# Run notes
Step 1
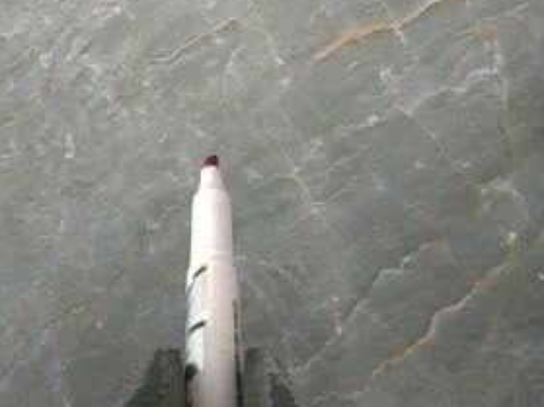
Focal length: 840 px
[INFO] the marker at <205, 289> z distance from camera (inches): 5.9
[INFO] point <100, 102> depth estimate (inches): 13.2
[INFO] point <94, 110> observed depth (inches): 13.3
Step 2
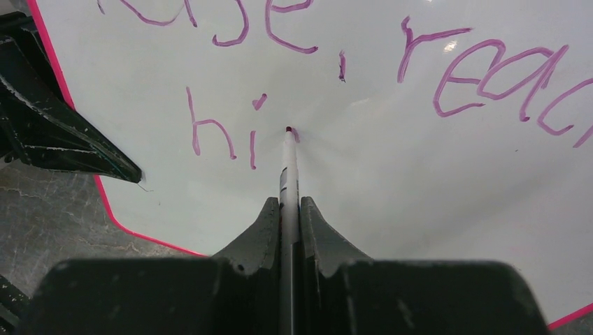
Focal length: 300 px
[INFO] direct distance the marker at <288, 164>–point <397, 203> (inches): 3.4
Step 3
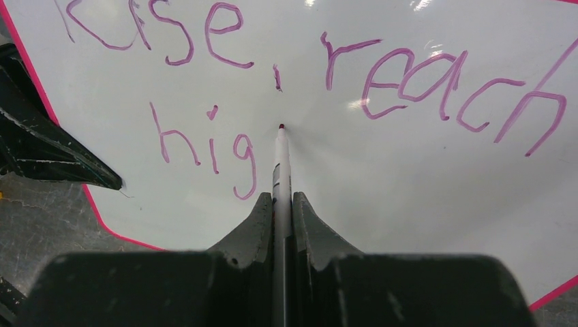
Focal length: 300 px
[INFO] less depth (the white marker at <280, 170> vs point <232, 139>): white marker at <280, 170>
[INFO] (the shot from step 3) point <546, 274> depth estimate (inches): 8.4
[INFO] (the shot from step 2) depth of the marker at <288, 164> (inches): 6.4
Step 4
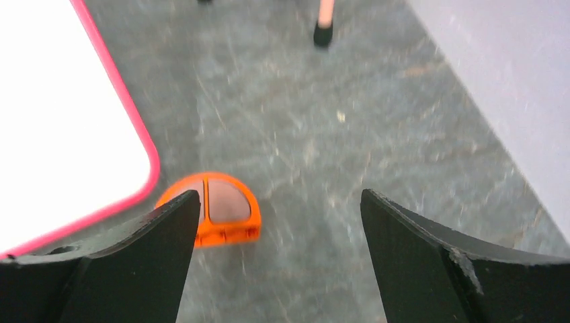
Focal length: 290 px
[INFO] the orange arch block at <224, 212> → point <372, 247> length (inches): 3.3
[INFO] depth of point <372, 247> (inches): 5.2
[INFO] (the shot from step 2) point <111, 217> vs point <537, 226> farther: point <111, 217>
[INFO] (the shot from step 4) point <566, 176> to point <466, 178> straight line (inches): 3.3
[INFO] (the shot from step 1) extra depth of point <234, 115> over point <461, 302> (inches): 1.7
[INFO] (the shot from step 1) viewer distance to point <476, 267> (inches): 10.2
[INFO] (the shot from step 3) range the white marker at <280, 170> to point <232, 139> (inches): 2.5
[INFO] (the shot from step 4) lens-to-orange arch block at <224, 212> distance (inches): 6.6
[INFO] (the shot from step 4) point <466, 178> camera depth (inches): 9.7
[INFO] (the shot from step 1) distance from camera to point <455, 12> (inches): 10.6
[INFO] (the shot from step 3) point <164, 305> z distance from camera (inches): 1.2
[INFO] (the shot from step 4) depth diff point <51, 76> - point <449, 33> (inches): -7.7
